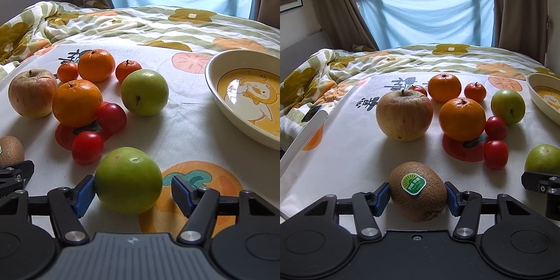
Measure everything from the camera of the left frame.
Jaw opening for the green apple at pixel (128, 180) (millimeters)? Roughly is fine. Answer: 45 mm wide.
Which one is closer up, the green apple at pixel (128, 180) or the kiwi at pixel (8, 149)? Answer: That's the green apple.
